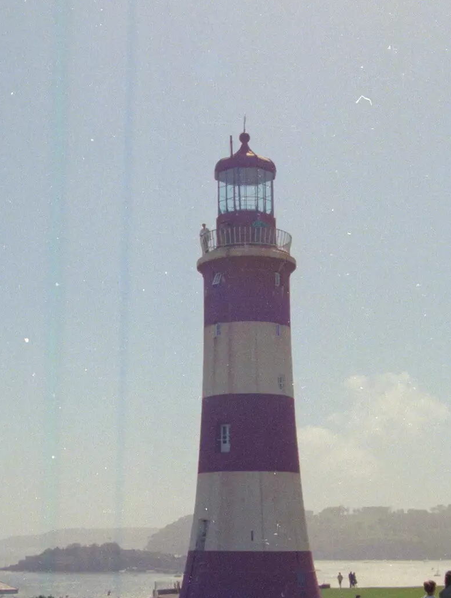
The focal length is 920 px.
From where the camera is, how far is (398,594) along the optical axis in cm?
3794

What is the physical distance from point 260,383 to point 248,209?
6454mm

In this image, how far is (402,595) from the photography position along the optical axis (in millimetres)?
37390

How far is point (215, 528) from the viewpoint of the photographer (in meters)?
29.2

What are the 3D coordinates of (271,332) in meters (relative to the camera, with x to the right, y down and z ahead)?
(1.54, 1.13, 30.68)

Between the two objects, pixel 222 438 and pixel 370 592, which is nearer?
pixel 222 438

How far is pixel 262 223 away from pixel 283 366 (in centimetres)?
508

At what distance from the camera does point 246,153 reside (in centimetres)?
3327

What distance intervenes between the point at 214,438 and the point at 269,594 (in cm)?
524

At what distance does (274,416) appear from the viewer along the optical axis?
30.0 metres

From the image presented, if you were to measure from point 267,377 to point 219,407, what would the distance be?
6.19ft

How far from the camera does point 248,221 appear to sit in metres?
32.1

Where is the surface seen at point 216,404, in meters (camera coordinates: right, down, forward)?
(-0.29, 3.50, 30.33)

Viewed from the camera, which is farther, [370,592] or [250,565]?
[370,592]

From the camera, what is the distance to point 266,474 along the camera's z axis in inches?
1160

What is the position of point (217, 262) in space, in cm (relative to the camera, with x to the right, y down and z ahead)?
(-26, -123, 3137)

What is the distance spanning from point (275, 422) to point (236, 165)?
30.9ft

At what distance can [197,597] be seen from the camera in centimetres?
2881

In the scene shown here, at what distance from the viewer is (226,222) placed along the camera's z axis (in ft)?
106

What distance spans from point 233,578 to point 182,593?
2.11 m

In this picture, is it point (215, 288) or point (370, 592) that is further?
point (370, 592)
